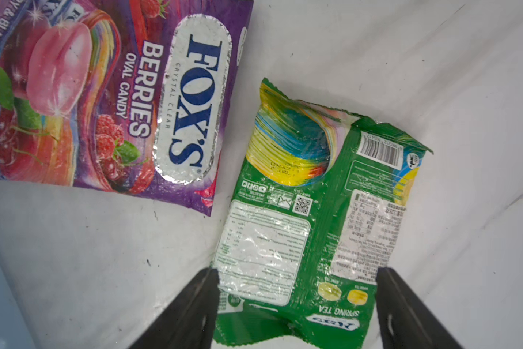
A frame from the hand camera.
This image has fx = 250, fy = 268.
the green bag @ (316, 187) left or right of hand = right
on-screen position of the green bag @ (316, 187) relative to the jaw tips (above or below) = above
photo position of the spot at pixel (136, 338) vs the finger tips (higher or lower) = lower
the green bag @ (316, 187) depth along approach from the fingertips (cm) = 8
